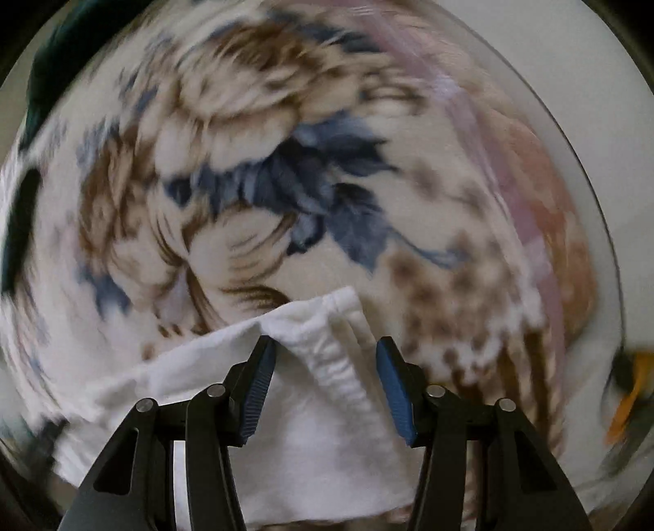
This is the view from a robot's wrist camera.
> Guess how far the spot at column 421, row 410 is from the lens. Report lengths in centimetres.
7
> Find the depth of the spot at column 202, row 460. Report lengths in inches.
2
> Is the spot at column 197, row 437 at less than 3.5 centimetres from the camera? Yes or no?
no
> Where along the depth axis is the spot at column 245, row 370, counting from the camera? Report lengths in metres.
0.09
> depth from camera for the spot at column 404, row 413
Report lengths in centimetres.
7
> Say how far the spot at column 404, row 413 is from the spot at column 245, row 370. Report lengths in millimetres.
59
